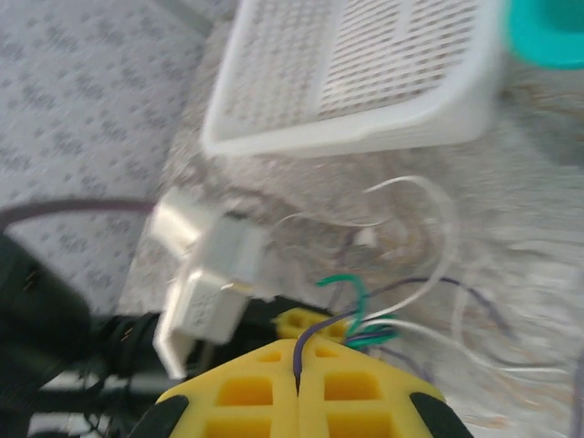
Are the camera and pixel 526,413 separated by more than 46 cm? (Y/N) N
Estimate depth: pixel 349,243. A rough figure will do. 31 cm
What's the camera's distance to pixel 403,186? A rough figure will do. 29 cm
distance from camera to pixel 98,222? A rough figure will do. 69 cm
